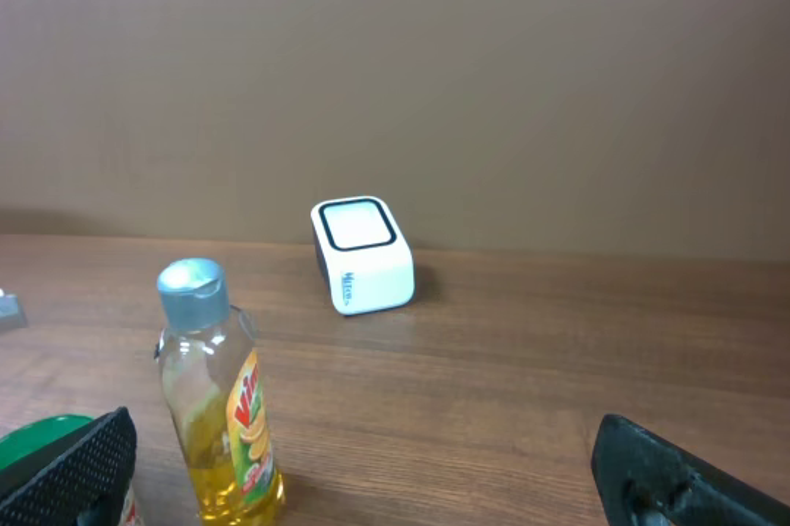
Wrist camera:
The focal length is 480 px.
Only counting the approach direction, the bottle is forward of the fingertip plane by 114 millimeters.
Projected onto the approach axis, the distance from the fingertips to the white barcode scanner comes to 371 millimeters.
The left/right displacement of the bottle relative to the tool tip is 75 millimeters to the left.
